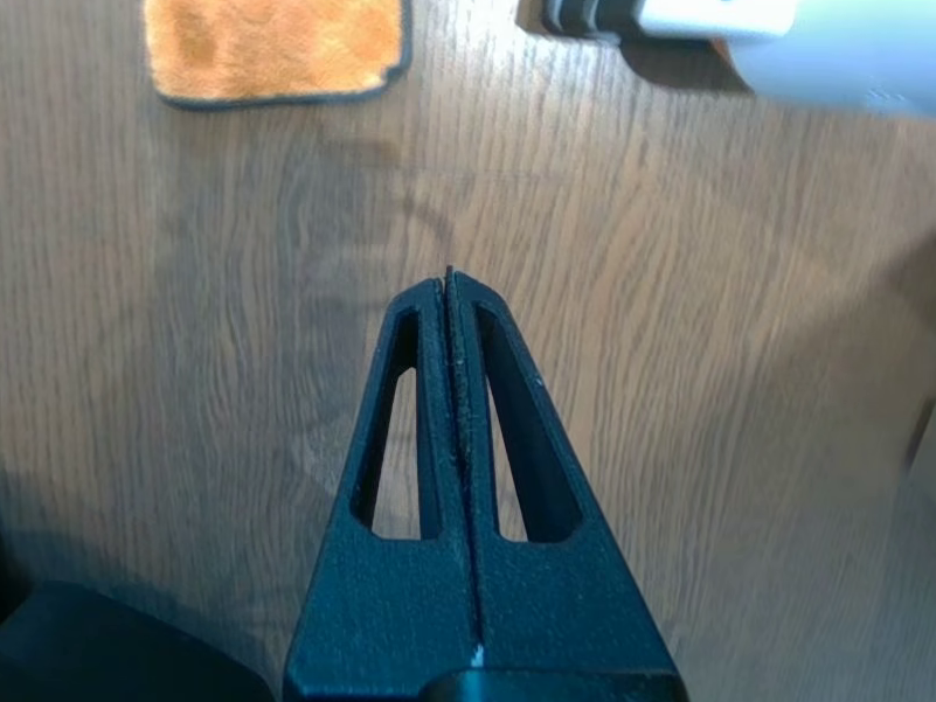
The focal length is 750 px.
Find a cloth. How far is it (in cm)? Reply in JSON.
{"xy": [269, 0], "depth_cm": 39.2}
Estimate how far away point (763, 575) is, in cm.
53.0
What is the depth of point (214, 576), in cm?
53.5
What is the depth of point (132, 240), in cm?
44.8
